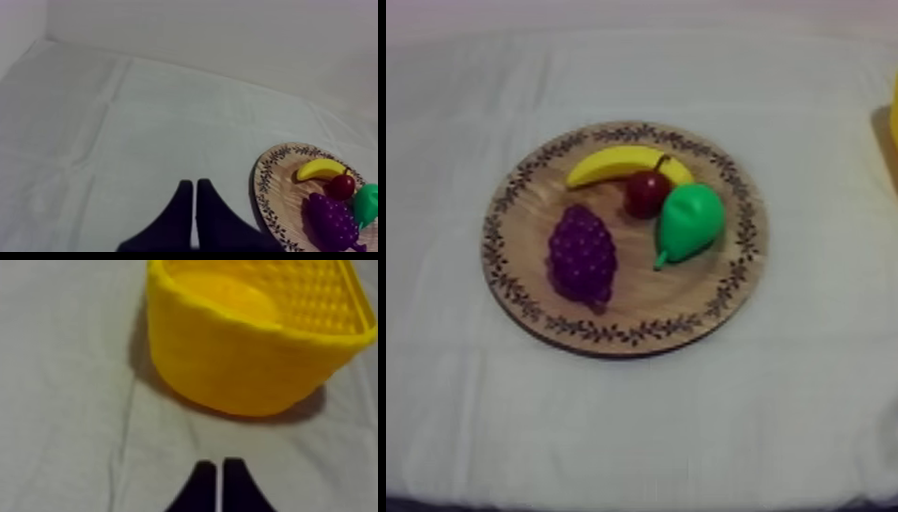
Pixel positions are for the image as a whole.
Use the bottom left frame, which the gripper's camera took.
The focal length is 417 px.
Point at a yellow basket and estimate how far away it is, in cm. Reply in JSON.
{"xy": [229, 363], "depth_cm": 26.8}
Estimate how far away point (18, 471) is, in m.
0.235
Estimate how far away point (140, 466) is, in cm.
27.1
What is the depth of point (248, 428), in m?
0.323
